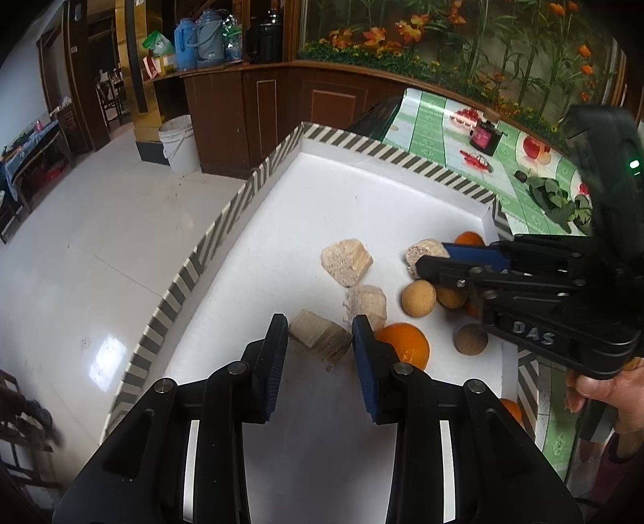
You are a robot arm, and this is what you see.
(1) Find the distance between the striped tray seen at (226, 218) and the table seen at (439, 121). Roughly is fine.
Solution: 52 cm.
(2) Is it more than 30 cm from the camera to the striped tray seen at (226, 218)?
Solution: Nope.
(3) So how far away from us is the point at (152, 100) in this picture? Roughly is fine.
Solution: 117 cm.
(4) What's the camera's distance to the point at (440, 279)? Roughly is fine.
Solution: 14 cm.
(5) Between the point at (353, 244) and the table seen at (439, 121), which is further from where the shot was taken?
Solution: The table seen at (439, 121).
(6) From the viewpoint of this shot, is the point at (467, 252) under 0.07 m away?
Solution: Nope.
